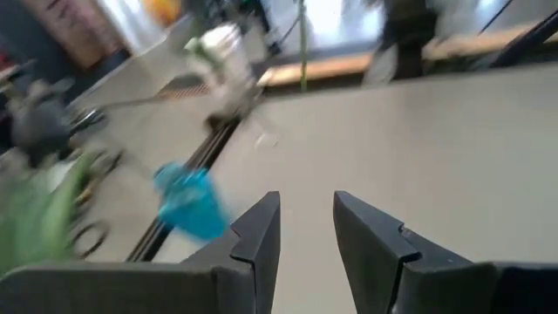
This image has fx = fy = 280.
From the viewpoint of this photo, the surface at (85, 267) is 0.038 metres away.
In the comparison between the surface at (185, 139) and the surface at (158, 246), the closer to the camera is the surface at (158, 246).
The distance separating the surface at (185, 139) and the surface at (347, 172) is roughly 2.325 metres.
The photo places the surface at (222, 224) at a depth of 0.420 metres.
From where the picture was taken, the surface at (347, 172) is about 0.427 metres away.
